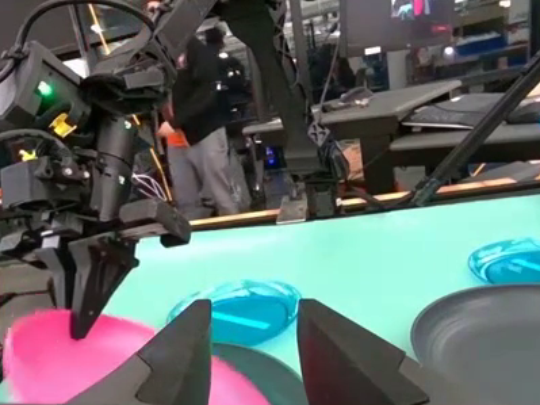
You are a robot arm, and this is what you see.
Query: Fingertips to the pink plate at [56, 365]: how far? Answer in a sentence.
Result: Distance is 9.1in.
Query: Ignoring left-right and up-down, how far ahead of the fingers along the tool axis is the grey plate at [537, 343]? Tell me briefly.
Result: Close to 8.4in.
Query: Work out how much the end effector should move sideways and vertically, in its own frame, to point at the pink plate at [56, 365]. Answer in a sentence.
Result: You'd move 4.6in left and 5.0in down.
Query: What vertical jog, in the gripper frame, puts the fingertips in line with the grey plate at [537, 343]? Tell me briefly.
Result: Should be 5.8in down.
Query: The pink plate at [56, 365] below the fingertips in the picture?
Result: Yes.
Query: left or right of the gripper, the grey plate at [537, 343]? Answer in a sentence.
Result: That's right.
